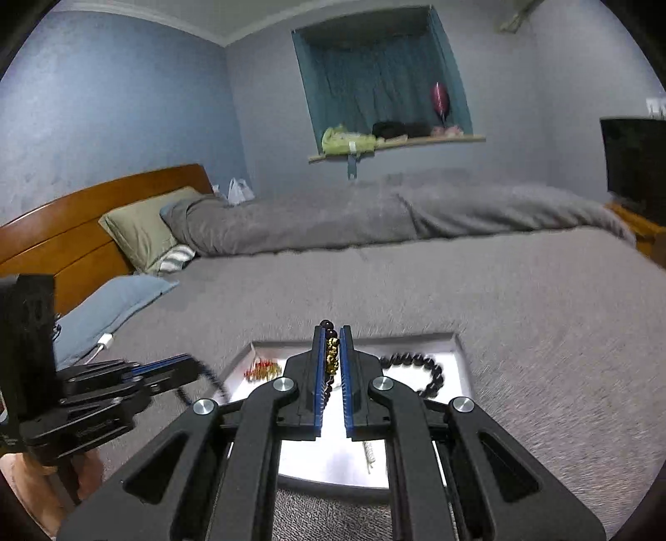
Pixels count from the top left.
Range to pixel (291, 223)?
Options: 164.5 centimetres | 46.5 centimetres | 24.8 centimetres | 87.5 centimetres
87.5 centimetres
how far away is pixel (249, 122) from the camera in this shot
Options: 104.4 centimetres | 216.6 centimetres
216.6 centimetres
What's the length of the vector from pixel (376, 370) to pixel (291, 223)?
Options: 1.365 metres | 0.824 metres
0.824 metres
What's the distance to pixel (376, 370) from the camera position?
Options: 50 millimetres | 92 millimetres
92 millimetres
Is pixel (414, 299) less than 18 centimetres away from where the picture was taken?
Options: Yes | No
No
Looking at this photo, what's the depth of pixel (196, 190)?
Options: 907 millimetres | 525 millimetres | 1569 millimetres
1569 millimetres
